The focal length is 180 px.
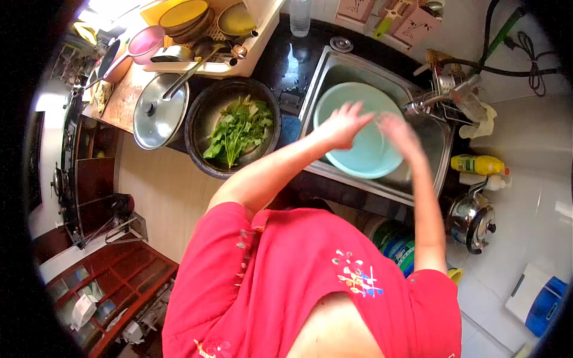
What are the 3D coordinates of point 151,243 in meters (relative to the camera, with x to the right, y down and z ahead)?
(-1.824, 0.712, 1.465)

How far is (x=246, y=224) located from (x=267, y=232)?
58 mm

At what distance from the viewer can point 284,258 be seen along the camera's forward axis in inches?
8.72

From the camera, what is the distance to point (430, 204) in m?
0.316

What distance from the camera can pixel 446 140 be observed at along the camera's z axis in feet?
1.916

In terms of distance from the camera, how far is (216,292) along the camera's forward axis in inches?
5.63

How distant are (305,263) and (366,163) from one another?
1.732ft

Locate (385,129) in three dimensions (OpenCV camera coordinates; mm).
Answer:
(186, -127, 395)

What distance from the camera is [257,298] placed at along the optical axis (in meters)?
0.156

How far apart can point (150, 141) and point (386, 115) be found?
68.4 centimetres

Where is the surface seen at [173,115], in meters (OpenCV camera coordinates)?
(-0.486, -0.246, 0.504)

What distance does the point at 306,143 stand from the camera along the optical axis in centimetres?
30.8

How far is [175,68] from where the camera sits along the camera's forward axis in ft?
1.107

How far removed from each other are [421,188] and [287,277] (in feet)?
1.021

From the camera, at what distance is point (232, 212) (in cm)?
21.6

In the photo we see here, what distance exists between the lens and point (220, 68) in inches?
13.90
